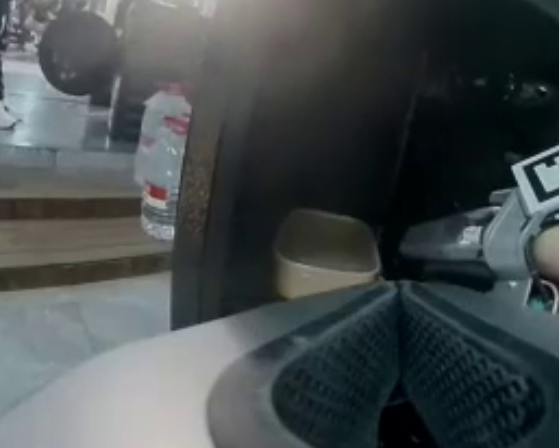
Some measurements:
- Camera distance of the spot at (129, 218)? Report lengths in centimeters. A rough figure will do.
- The spot at (129, 218) sits about 173cm away.
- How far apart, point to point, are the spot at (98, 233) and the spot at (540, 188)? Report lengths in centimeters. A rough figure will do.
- Straight line: 170cm.
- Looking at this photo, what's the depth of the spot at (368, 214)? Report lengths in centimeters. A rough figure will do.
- It's 63cm away.
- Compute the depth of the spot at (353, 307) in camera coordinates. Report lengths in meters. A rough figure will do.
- That's 0.10m.
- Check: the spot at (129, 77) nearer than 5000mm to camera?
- Yes.
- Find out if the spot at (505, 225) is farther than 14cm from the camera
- Yes.
